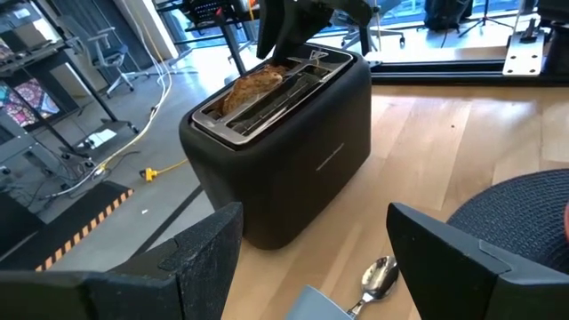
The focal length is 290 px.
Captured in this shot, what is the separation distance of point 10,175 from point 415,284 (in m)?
3.339

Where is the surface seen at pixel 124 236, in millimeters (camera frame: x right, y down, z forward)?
(-1010, 452, 1766)

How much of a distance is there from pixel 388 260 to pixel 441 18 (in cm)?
317.1

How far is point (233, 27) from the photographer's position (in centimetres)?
262.5

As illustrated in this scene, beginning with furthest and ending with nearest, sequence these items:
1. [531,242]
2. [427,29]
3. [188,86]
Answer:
[188,86]
[427,29]
[531,242]

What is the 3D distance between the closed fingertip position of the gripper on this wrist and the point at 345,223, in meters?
0.288

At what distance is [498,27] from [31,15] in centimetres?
383.8

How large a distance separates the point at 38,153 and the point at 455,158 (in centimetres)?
304.4

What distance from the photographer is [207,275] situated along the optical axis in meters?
0.073

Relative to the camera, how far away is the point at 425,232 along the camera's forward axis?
0.081 meters

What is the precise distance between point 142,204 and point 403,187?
196.5cm

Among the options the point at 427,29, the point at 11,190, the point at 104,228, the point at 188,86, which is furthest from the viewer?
the point at 188,86

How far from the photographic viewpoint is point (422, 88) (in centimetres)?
57.5

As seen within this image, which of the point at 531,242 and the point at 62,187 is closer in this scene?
the point at 531,242

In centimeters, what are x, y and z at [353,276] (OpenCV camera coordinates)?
(7.5, 12.8, 32.5)

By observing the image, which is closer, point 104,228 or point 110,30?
point 104,228

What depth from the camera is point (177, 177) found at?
2.118m

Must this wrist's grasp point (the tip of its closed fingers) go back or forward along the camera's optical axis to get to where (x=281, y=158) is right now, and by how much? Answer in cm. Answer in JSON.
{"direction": "forward", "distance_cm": 18.0}

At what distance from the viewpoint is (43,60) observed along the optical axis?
2.430 m

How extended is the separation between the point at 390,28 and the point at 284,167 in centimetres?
332.3

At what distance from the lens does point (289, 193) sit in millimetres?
321

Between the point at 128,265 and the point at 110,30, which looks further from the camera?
the point at 110,30

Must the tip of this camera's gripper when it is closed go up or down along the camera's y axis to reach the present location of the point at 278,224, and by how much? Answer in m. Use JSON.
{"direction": "down", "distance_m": 0.052}

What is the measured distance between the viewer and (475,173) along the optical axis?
0.385 m

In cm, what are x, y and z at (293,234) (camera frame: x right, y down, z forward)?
(0.8, 9.0, 36.4)

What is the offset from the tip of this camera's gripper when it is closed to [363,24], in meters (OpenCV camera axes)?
(0.066, -0.157, 0.175)

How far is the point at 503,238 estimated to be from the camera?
30.7 cm
